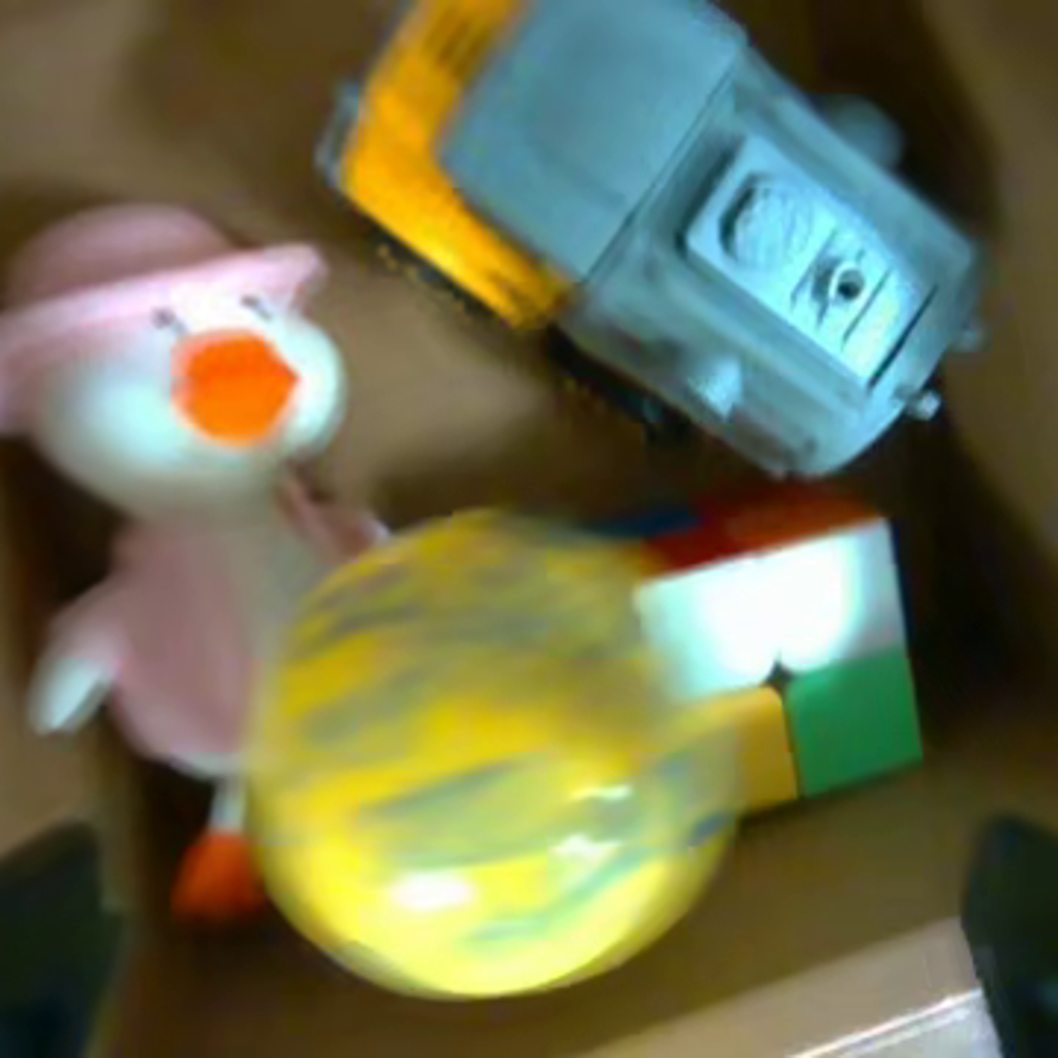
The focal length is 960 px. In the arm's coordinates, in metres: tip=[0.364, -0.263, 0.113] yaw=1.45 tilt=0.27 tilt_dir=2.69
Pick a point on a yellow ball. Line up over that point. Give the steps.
Yellow ball: pixel (486, 747)
Spot straight below the gripper: (520, 737)
Offset right in the picture ≈ -0.005 m
Offset up in the picture ≈ -0.002 m
Picture right, in the arm's axes = (cos(yaw), sin(yaw)) = (cos(1.45), sin(1.45)) = (0.121, 0.993)
Picture up, in the arm's axes = (-sin(yaw), cos(yaw)) = (-0.993, 0.121)
Move = offset right · picture right + offset up · picture up = -0.005 · (0.121, 0.993) + (-0.002) · (-0.993, 0.121) = (0.001, -0.005) m
New position = tip + move = (0.364, -0.263) + (0.001, -0.005) = (0.365, -0.268) m
Distance to move = √(0.001² + (-0.005)²) = 0.005 m
Already lined up (within 0.02 m)? 0.005 < 0.02, so yes
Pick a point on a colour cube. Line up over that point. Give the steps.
Colour cube: pixel (818, 662)
Spot straight below the gripper: (520, 737)
Offset right in the picture ≈ 0.055 m
Offset up in the picture ≈ -0.003 m
Picture right, in the arm's axes = (cos(yaw), sin(yaw)) = (cos(1.45), sin(1.45)) = (0.121, 0.993)
Picture up, in the arm's axes = (-sin(yaw), cos(yaw)) = (-0.993, 0.121)
Move = offset right · picture right + offset up · picture up = 0.055 · (0.121, 0.993) + (-0.003) · (-0.993, 0.121) = (0.010, 0.054) m
New position = tip + move = (0.364, -0.263) + (0.010, 0.054) = (0.374, -0.209) m
Distance to move = √(0.010² + 0.054²) = 0.055 m
Already lined up (within 0.02 m)? 0.055 ≥ 0.02, so no
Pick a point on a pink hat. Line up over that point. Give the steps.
Pink hat: pixel (113, 260)
Spot straight below the gripper: (520, 737)
Offset right in the picture ≈ -0.063 m
Offset up in the picture ≈ 0.064 m
Picture right, in the arm's axes = (cos(yaw), sin(yaw)) = (cos(1.45), sin(1.45)) = (0.121, 0.993)
Picture up, in the arm's axes = (-sin(yaw), cos(yaw)) = (-0.993, 0.121)
Move = offset right · picture right + offset up · picture up = -0.063 · (0.121, 0.993) + 0.064 · (-0.993, 0.121) = (-0.071, -0.055) m
New position = tip + move = (0.364, -0.263) + (-0.071, -0.055) = (0.293, -0.318) m
Distance to move = √((-0.071)² + (-0.055)²) = 0.090 m
Already lined up (within 0.02 m)? 0.090 ≥ 0.02, so no
